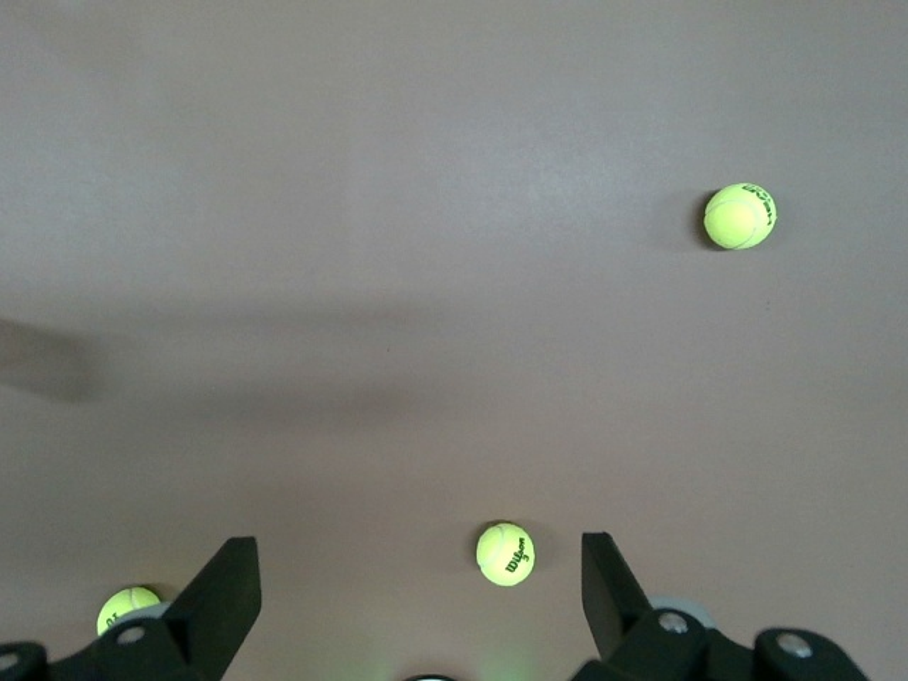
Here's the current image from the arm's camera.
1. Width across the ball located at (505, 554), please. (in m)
0.068
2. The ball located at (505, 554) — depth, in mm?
618
